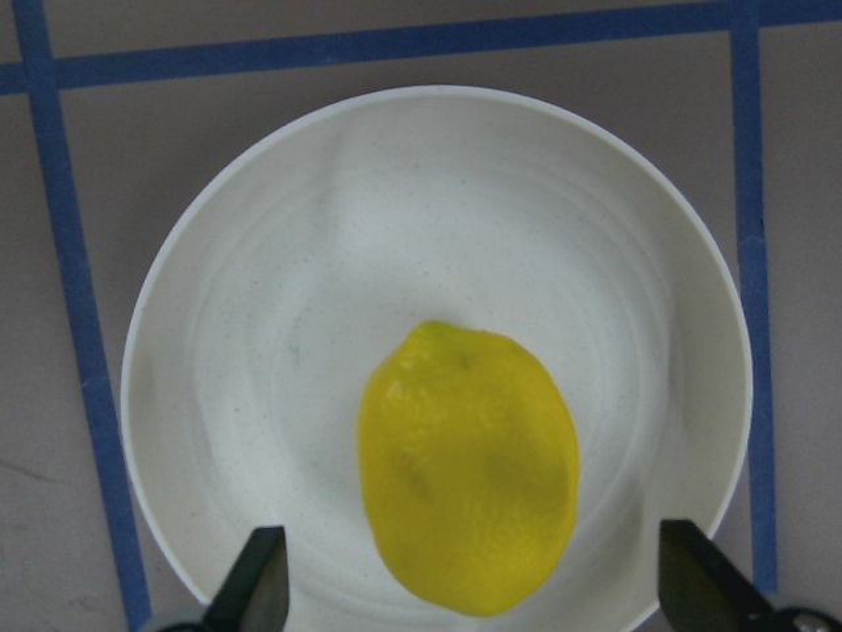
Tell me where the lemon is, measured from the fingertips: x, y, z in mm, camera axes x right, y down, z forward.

(0, -24, -3)

